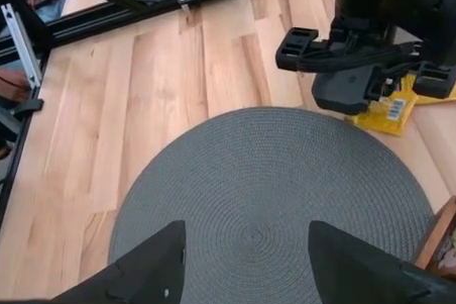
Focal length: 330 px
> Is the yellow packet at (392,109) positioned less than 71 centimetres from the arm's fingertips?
yes
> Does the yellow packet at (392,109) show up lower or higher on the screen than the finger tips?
higher
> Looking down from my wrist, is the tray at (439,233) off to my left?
no
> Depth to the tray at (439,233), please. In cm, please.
28.0 centimetres
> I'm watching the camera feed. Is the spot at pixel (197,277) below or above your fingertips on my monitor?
below
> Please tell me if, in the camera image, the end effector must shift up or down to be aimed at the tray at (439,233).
down
